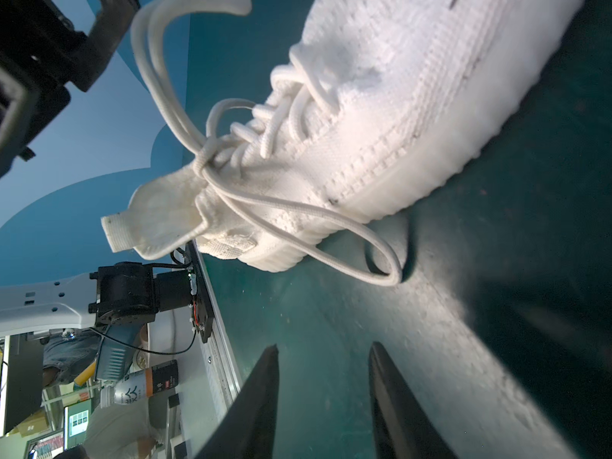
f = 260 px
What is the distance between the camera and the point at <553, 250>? Along the camera's viewing axis, the point at <553, 250> is 0.072m out.
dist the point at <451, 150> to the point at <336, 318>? The segment joining the point at <451, 150> and the point at <336, 318> has a length of 0.115m.
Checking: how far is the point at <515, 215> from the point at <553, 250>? The real-world distance between the point at <515, 215> and the point at <553, 250> is approximately 0.013m.
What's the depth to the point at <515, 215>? From where the picture was taken, the point at <515, 215> is about 0.080m away.
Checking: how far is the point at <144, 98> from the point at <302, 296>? A string stretched from the point at <144, 98> to the point at <302, 296> would measure 0.603m.
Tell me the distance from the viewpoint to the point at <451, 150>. The point at <451, 150> has a depth from the camera of 0.080m.
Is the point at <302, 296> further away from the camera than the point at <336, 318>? Yes
